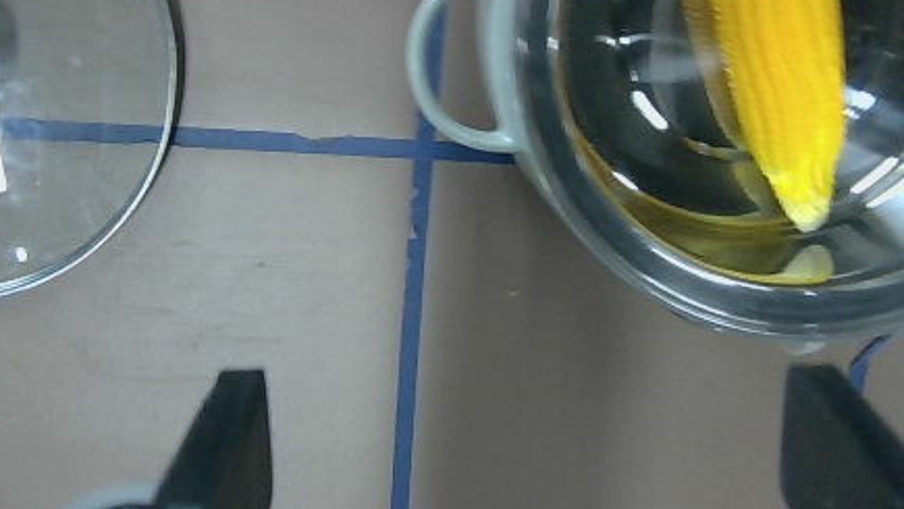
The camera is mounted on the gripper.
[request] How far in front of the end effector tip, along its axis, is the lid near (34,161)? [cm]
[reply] 31.1 cm.
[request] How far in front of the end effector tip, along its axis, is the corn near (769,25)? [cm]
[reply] 23.5 cm.
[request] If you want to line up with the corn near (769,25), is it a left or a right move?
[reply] Right.
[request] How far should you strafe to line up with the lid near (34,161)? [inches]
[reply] Left 8.8 in.
